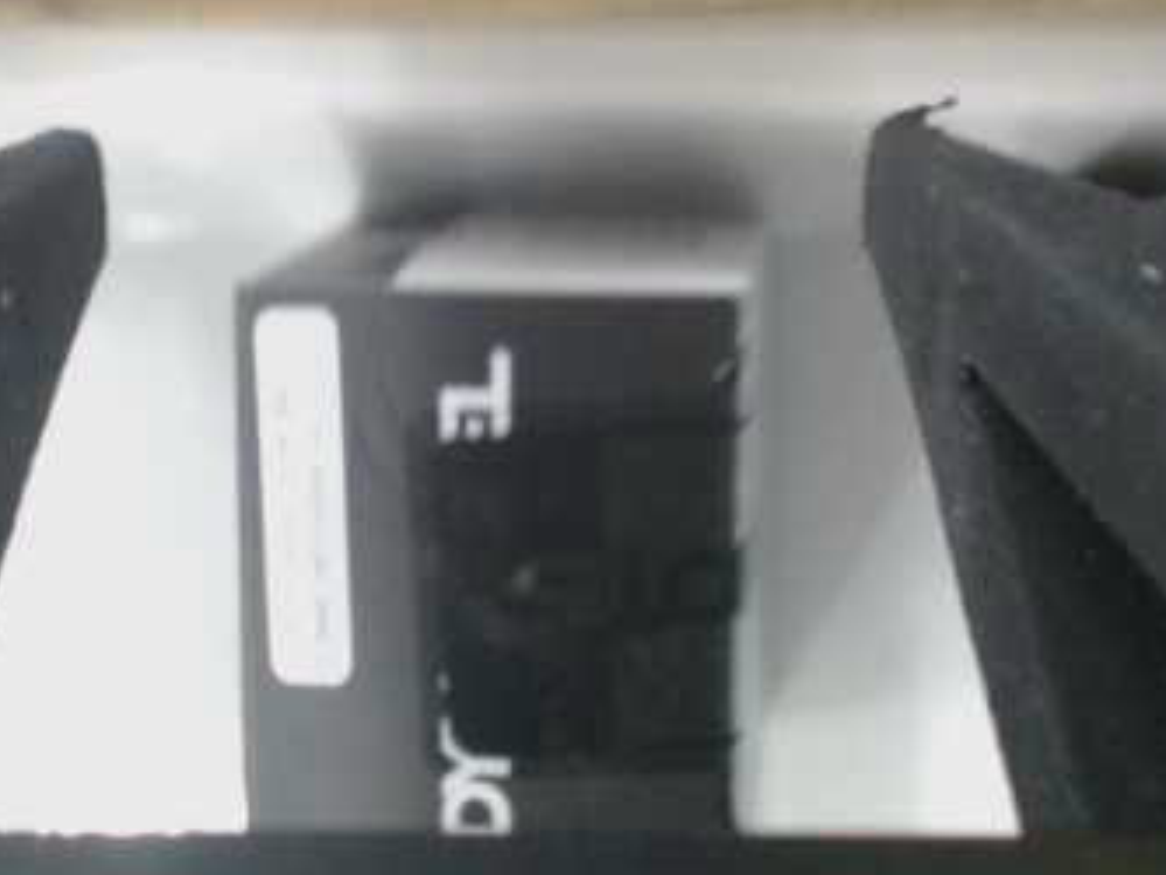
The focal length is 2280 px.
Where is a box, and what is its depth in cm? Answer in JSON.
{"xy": [491, 407], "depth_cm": 20.4}
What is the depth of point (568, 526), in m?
0.204
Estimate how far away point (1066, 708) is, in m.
0.119
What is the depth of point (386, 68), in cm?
22.5
